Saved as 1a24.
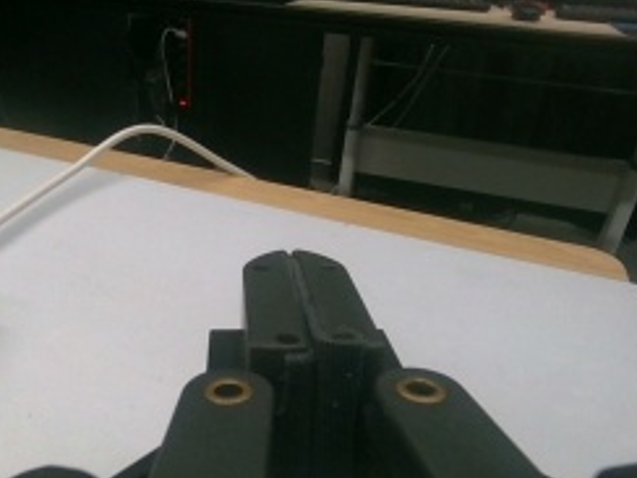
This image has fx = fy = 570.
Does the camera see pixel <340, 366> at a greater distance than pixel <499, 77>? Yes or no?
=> No
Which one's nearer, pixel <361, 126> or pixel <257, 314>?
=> Pixel <257, 314>
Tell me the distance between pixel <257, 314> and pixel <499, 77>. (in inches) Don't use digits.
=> Eighty-four inches
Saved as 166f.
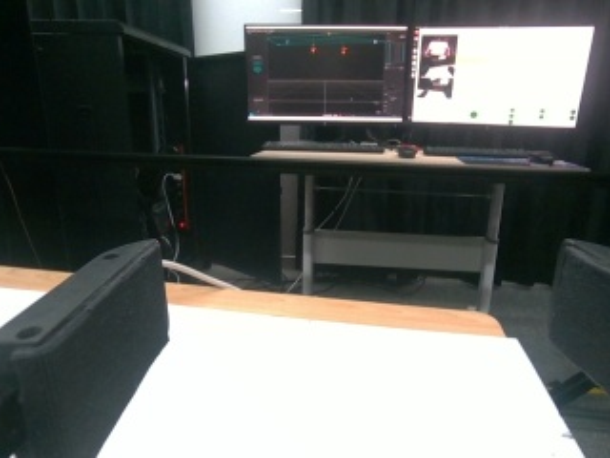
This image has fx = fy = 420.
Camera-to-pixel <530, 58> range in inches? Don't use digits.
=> Fifty-eight inches
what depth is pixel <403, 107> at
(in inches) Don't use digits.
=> Sixty-five inches
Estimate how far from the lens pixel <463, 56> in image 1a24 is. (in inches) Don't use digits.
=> Eighty-two inches
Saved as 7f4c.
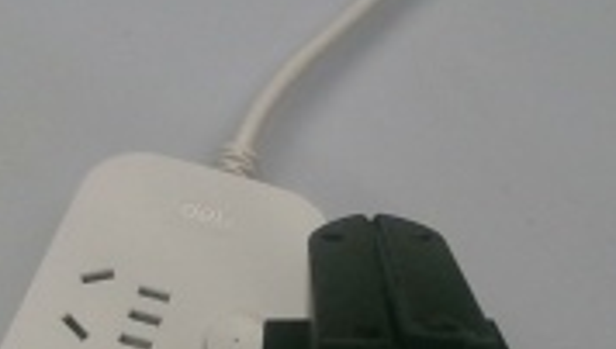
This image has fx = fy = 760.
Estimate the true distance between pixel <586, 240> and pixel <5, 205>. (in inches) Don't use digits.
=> Seven inches
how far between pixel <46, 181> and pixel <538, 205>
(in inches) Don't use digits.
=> Six inches
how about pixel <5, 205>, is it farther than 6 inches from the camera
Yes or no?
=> Yes
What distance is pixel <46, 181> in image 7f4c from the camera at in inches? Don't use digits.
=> Nine inches
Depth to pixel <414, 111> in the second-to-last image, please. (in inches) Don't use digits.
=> Sixty-five inches
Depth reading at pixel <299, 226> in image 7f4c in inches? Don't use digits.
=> Eight inches
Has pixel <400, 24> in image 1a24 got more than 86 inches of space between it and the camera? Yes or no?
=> No
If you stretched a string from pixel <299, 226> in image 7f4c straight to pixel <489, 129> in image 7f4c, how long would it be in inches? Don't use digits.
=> Four inches
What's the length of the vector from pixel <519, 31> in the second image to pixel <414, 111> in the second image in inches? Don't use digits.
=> Eighteen inches
